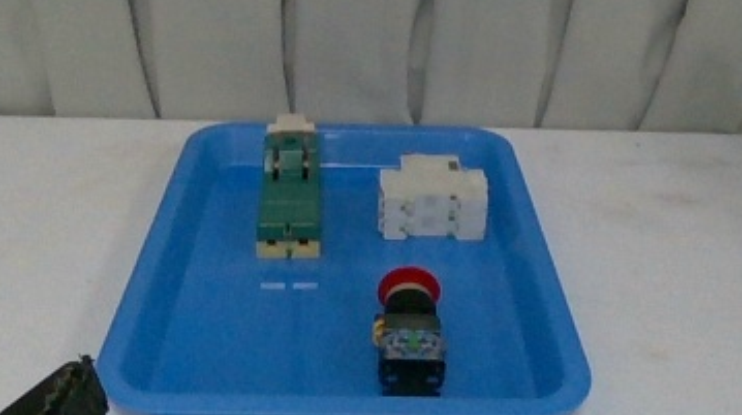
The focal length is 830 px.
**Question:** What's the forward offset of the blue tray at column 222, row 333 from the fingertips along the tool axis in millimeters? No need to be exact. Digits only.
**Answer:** 316

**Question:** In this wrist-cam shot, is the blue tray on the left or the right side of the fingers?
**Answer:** left

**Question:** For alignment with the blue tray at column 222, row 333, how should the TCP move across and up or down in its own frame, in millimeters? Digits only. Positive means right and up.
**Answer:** -85, -254

